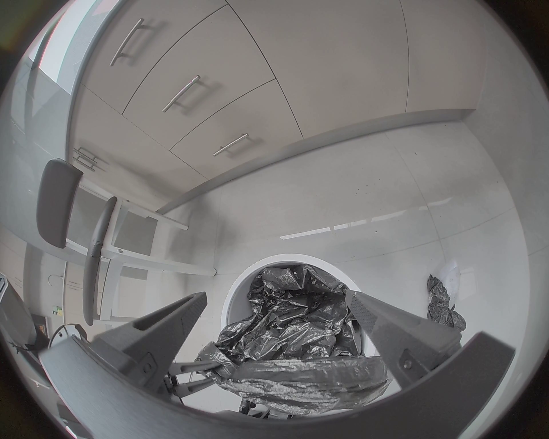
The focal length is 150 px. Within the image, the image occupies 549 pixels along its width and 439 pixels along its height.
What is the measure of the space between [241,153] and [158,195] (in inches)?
22.98

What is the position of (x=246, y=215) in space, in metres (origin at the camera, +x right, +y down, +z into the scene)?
(-0.115, -0.021, 0.612)

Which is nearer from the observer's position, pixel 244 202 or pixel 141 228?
pixel 244 202

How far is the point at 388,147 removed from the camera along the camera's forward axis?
0.43 meters

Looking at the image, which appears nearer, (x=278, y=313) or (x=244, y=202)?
(x=278, y=313)

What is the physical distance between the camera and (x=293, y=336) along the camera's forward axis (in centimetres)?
16.6

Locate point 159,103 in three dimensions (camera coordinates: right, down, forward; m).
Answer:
(-0.335, -0.340, 0.293)

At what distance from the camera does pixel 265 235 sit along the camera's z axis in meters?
0.53

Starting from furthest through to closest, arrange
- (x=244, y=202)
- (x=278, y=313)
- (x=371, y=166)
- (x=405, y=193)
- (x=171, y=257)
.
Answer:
(x=171, y=257)
(x=244, y=202)
(x=371, y=166)
(x=405, y=193)
(x=278, y=313)

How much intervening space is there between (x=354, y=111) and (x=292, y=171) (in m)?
0.32

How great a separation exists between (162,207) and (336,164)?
112.3 cm

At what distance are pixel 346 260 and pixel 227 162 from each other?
0.55m

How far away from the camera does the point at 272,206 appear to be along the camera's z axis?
0.57 m

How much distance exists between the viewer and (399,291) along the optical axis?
0.958 ft

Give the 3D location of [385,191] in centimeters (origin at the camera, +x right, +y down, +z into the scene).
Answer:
(35.1, -9.0, 39.5)

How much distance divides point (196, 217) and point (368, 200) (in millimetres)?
814

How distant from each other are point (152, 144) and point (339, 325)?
0.72m

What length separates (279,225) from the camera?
524mm

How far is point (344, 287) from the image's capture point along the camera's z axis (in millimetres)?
162

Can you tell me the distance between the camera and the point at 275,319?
19.9 centimetres

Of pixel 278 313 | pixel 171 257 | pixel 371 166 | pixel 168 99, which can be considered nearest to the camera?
pixel 278 313

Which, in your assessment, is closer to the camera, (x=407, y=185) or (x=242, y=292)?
(x=242, y=292)

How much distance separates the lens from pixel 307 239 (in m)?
0.46
